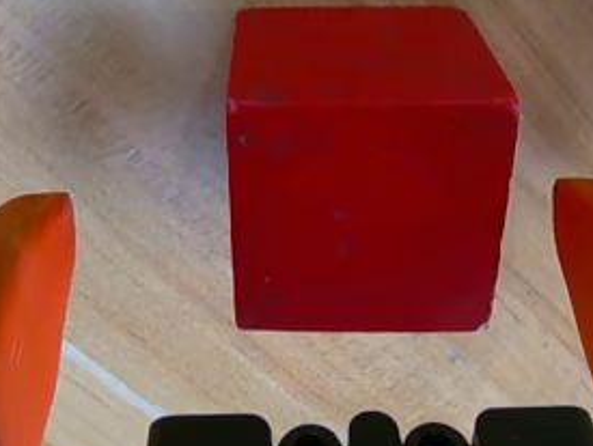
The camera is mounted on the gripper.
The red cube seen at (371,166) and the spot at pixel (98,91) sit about 6.3 centimeters from each other.
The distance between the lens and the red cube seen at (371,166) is 11.7 centimeters.
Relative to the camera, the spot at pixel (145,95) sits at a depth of 15.6 centimeters.
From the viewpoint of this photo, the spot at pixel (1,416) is 9.8 centimeters away.
